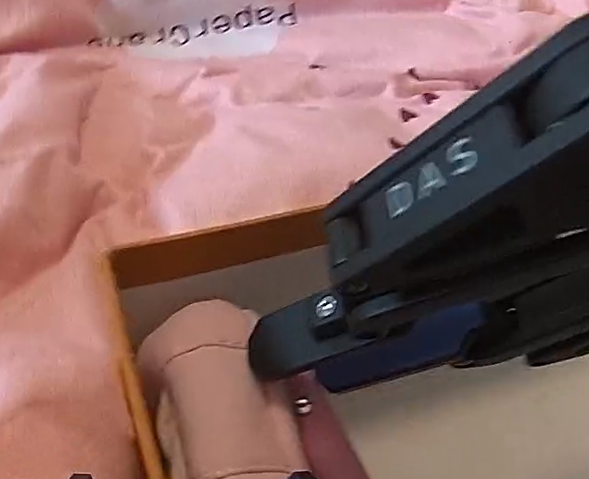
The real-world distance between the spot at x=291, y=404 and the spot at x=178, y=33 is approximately 425 mm.
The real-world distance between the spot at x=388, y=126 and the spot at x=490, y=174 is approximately 291 mm.
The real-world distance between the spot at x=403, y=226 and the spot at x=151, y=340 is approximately 102 mm.
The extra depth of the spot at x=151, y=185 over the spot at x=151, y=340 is 157 mm.
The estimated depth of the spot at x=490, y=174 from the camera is 97 mm.
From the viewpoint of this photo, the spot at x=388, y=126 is 382 mm away.
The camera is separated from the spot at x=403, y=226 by 114 mm.
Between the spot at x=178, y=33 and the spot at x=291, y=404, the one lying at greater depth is the spot at x=178, y=33.
